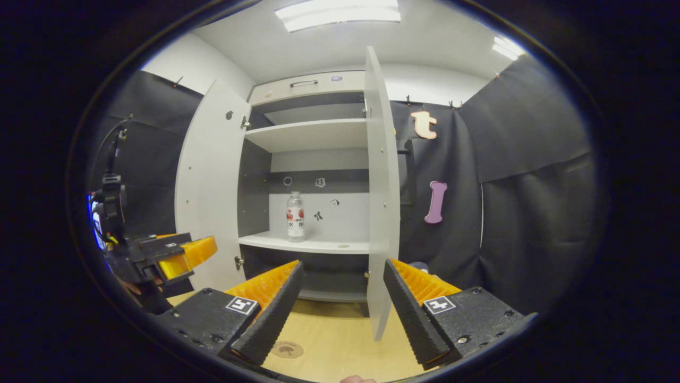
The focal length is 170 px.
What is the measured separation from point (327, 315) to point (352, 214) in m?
0.513

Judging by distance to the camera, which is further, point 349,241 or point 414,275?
point 349,241

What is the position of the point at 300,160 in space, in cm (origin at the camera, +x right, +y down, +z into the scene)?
(-19.5, -19.4, 80.0)

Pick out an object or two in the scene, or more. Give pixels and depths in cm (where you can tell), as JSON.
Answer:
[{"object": "cabinet", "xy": [308, 133], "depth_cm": 57.9}, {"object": "clear labelled bottle", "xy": [296, 216]}]

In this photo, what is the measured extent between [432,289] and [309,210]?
72.7 cm

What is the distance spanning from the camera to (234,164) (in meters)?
0.502

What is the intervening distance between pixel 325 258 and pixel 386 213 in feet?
2.186

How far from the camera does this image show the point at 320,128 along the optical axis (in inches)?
21.34

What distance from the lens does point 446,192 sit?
91.9 cm

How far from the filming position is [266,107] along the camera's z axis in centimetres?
57.4

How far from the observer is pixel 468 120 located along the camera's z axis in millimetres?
858

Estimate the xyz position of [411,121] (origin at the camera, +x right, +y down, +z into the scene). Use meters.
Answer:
(0.496, -0.590, 1.016)

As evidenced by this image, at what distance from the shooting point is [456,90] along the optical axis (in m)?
1.000

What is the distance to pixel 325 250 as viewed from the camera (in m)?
0.481

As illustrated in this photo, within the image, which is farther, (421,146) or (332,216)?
(421,146)

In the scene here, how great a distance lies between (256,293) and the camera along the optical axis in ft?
0.276

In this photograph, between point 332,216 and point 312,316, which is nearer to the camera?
point 312,316

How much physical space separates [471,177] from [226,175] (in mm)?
1302
